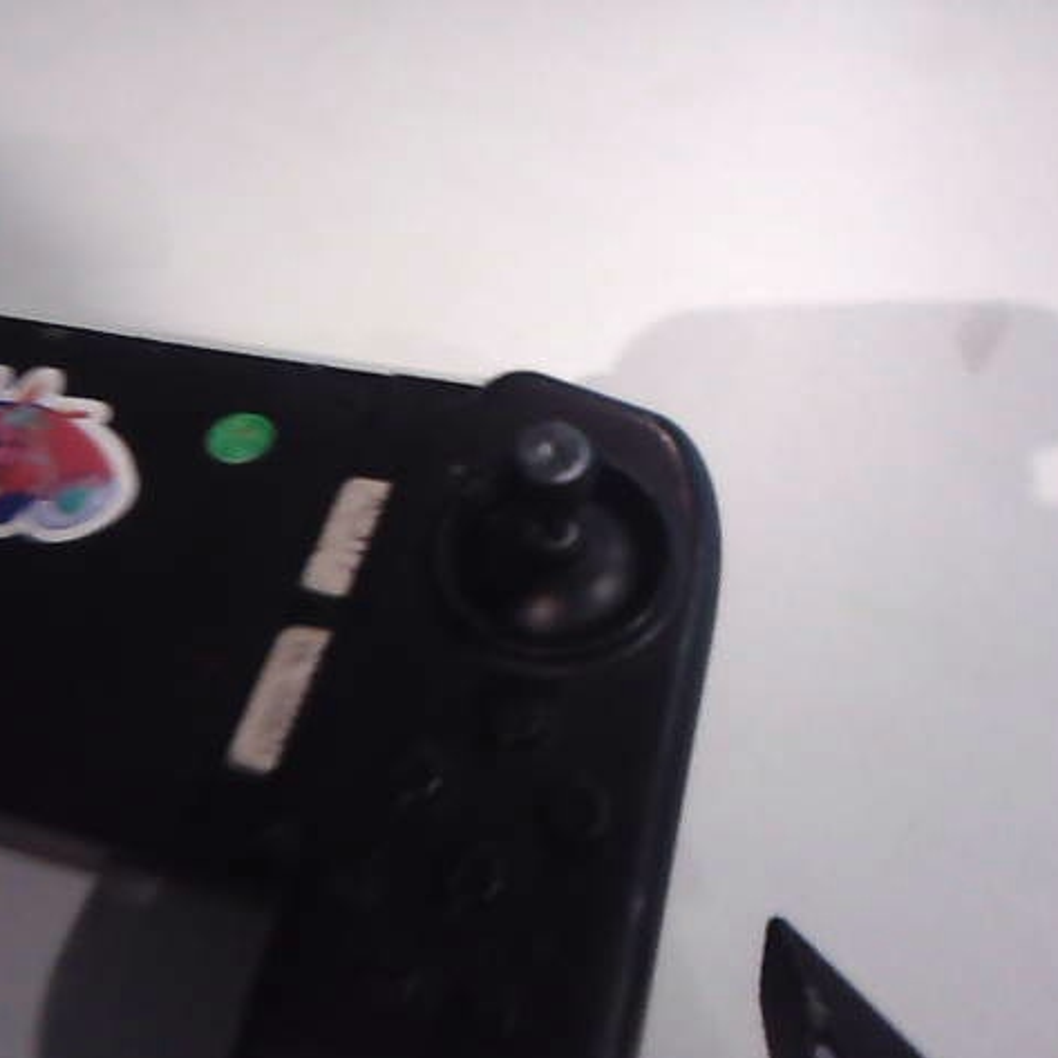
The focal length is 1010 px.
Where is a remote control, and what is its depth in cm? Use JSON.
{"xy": [345, 638], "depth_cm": 12.8}
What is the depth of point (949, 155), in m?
0.207
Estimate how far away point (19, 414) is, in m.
0.158
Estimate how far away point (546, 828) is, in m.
0.105
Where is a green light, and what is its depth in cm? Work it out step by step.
Pixel: (242, 437)
Edge pixels: (206, 438), (274, 438)
Size in pixels = 274 - 206 = 68 px
Actual size ~ 1.0 cm
Depth = focal length * actual size / size in pixels = 1010 * 1.0 / 68 = 14.9 cm
